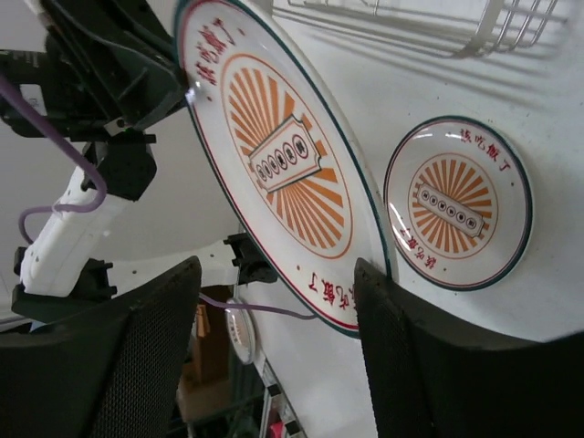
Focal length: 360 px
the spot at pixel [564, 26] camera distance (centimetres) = 26.8
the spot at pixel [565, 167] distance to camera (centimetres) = 28.1
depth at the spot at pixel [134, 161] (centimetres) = 37.2
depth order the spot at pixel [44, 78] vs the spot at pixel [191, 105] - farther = spot at pixel [44, 78]
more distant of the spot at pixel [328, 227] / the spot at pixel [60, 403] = spot at pixel [328, 227]
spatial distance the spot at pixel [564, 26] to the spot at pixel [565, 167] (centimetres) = 10.6
